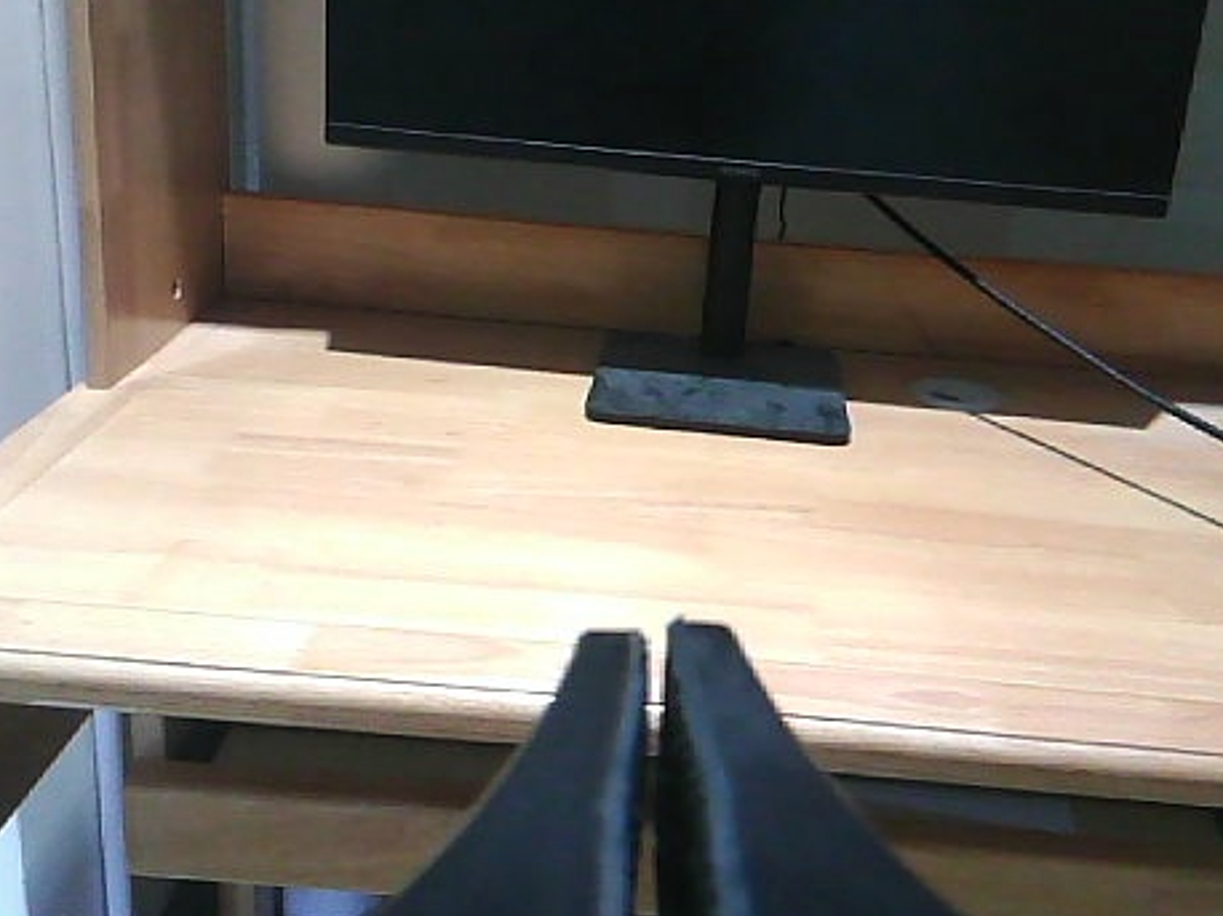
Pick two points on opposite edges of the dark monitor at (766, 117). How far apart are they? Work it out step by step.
Physical size ≈ 54.5 cm
Edges: (327, 117), (1184, 117)
Apparent size = 1184 - 327 = 857 px
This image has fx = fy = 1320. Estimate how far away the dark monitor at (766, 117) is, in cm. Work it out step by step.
Distance from the camera = focal length · physical size / apparent size = 1320 · 54.5 / 857 = 83.9 cm
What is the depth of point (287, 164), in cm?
103.9
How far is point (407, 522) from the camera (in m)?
0.691
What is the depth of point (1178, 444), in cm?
90.6
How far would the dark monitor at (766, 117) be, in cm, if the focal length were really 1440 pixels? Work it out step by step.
Distance from the camera = focal length · physical size / apparent size = 1440 · 54.5 / 857 = 91.6 cm
